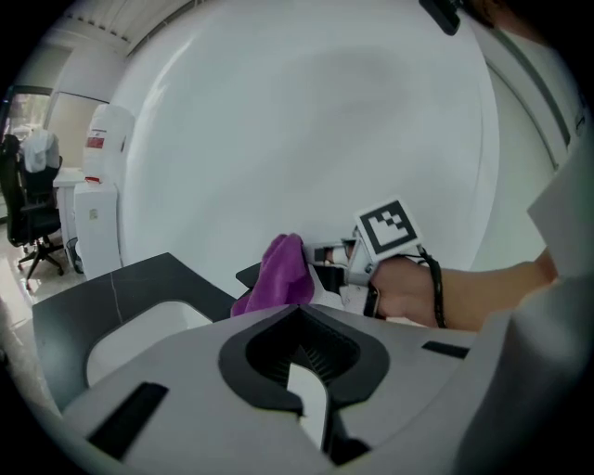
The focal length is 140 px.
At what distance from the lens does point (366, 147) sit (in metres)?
0.250

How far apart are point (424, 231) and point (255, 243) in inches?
16.04

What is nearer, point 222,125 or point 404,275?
point 404,275

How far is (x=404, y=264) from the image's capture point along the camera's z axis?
0.144m

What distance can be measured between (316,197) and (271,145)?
163 mm

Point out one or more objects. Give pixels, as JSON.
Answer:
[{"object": "cloth", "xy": [278, 273]}]

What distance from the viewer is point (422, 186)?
0.784ft

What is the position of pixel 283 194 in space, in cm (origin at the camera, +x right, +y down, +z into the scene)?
(-3.2, -9.7, 30.7)

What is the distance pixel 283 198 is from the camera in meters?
0.308

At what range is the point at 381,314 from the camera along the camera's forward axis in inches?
5.99

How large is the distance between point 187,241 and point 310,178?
17.23 inches

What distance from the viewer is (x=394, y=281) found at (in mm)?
145

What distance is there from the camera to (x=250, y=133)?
29.2cm

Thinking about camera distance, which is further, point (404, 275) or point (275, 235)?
point (275, 235)

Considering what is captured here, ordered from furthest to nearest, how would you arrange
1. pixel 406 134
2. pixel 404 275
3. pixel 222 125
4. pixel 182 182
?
pixel 182 182 > pixel 222 125 > pixel 406 134 > pixel 404 275

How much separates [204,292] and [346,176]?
1.621 ft

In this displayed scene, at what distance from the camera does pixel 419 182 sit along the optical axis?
0.239 m

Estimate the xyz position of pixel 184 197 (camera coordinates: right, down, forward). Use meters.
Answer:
(-0.364, -0.129, 0.369)
